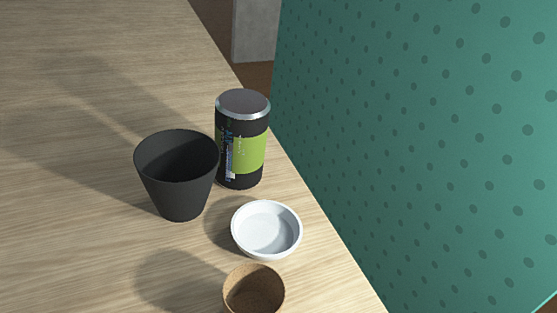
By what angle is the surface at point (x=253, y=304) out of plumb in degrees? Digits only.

90

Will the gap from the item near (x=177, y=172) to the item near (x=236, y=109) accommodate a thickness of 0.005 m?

yes

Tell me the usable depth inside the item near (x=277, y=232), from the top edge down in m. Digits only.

0.014

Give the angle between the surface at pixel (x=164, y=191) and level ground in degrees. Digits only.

79

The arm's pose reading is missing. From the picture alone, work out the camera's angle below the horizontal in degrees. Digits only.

40

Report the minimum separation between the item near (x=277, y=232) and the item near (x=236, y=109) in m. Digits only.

0.034

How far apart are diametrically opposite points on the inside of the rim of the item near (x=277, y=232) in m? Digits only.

0.077

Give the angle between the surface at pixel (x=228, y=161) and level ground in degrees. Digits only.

90

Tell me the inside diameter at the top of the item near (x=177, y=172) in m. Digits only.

0.091

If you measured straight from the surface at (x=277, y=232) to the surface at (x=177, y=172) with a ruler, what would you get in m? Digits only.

0.147

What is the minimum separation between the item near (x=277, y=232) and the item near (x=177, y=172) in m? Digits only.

0.037

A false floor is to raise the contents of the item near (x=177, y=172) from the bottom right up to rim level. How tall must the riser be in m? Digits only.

0.081

